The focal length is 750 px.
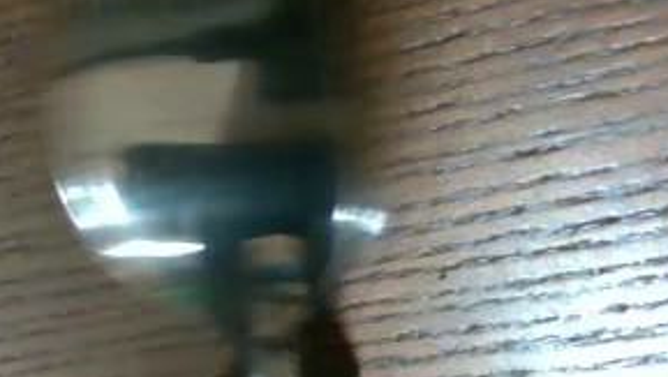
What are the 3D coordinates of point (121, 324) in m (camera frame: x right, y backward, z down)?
(-0.027, -0.095, 0.017)

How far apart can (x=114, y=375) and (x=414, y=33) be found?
5.8 cm

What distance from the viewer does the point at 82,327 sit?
0.311 ft

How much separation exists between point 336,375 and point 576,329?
0.099 ft

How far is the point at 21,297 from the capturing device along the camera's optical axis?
93 millimetres

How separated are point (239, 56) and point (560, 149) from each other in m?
0.037

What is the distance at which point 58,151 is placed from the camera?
84 mm

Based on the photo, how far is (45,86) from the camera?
3.22 inches

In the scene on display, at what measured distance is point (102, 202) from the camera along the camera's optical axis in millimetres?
82

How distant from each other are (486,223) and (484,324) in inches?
0.55

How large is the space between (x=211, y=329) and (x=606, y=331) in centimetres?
4.9

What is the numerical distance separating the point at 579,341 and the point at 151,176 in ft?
0.183

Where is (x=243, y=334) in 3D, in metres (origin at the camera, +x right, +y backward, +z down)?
(-0.011, -0.091, 0.017)

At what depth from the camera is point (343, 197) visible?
86 millimetres

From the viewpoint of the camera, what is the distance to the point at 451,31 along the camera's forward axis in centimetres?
8.0

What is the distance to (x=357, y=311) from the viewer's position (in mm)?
94

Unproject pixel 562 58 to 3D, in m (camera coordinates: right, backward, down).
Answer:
(0.025, -0.082, -0.014)

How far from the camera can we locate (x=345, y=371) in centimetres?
9.5
